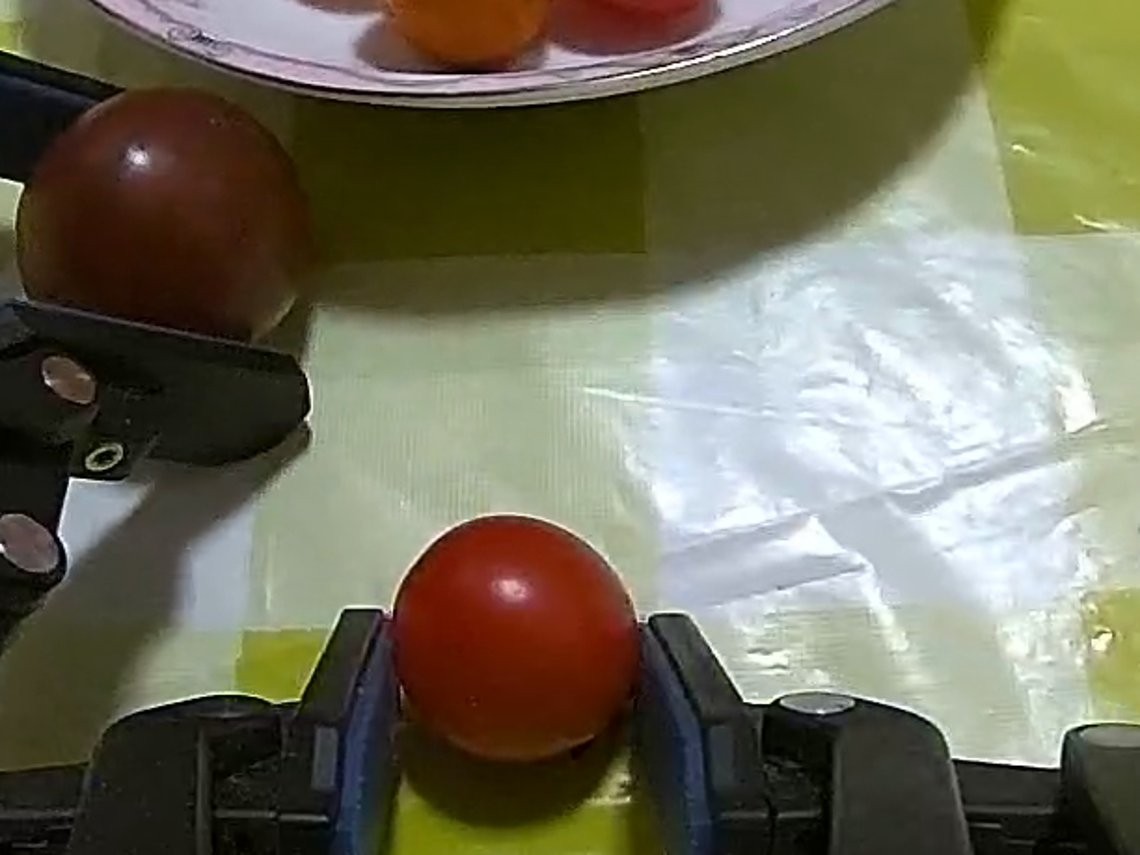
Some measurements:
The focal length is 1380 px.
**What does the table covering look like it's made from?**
It looks like shiny, wrinkled plastic.

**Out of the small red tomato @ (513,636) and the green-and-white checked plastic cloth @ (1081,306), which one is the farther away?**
The green-and-white checked plastic cloth

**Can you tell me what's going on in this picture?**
Two black robot grippers hold round, tomato-like items over a green-and-white checked table covering, with a patterned plate holding more colourful items at the top.

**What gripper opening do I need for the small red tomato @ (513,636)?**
Roughly 2.6 cm

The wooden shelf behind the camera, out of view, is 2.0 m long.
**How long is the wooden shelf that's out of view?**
2.0 m

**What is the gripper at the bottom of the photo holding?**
It is holding a round, shiny red tomato between its two fingers.

